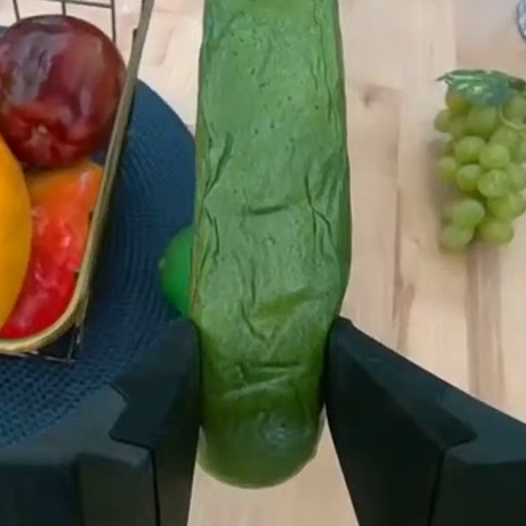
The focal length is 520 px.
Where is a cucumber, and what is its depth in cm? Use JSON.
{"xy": [269, 270], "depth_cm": 9.6}
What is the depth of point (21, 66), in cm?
24.9
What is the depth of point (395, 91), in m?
0.409
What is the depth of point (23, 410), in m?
0.273
